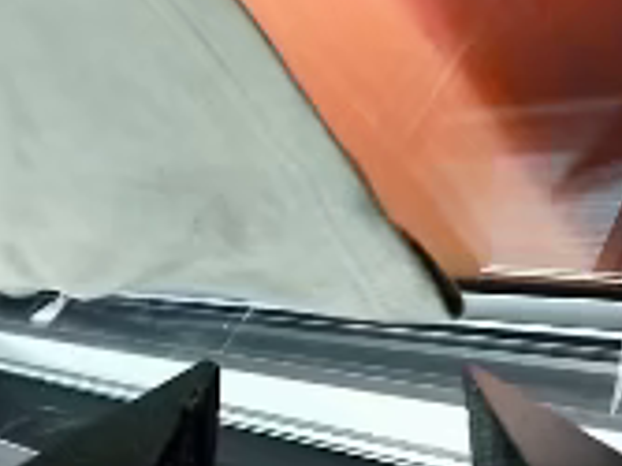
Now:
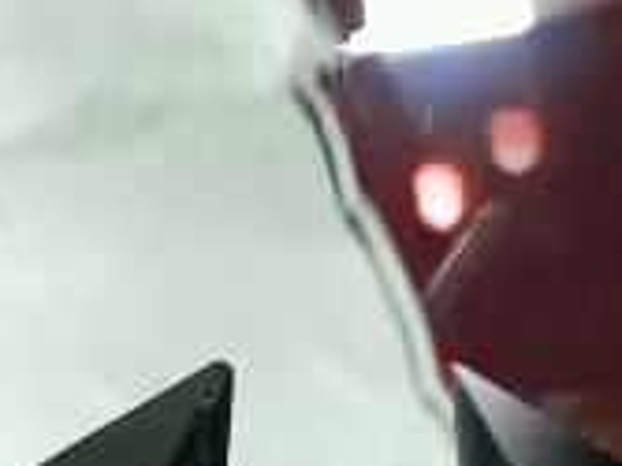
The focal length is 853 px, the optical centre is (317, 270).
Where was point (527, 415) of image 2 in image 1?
on the gripper
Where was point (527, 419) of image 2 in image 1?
on the gripper
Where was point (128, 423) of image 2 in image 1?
on the gripper
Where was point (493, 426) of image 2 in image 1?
on the gripper
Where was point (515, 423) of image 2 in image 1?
on the gripper
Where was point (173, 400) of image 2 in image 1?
on the gripper
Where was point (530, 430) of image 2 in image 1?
on the gripper
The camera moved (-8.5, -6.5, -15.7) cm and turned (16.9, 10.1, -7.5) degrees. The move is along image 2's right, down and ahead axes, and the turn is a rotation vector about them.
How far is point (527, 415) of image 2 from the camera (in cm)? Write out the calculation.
Same point in image 1: it moves with the camera, so can't triangulate
Depth: about 16.5 cm
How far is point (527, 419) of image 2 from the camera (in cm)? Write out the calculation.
Same point in image 1: it moves with the camera, so can't triangulate
Depth: about 16.3 cm
